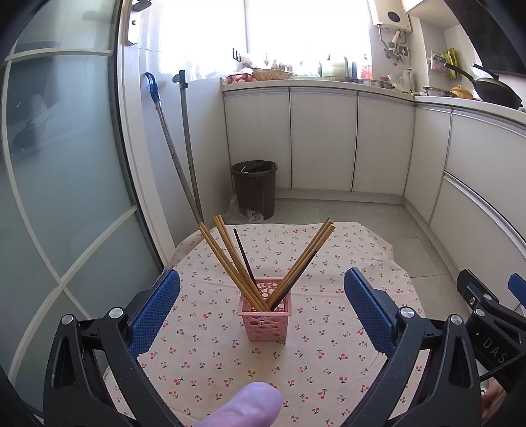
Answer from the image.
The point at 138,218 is 14.9 centimetres above the table.
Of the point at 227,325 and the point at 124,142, the point at 227,325 is lower.
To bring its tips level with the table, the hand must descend 25.7 centimetres.
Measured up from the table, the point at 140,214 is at 15.6 centimetres.
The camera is 35.4 centimetres above the table.
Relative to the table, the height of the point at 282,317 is 8.8 centimetres.
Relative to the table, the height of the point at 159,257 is 2.4 centimetres.
